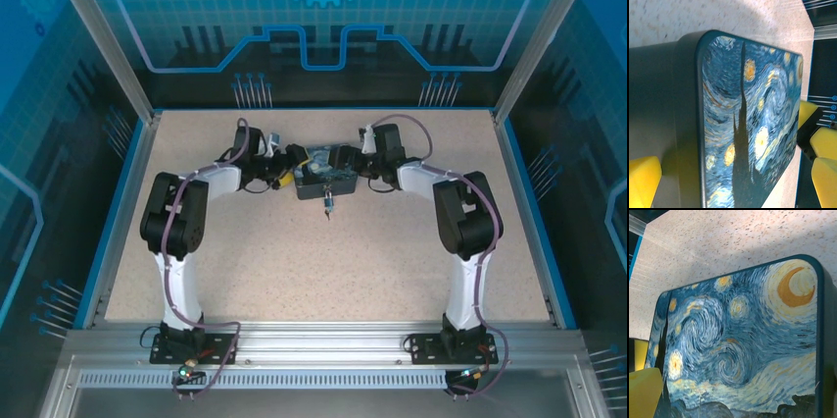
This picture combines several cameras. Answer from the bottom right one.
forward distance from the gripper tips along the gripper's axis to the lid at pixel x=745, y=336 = 0.015 meters
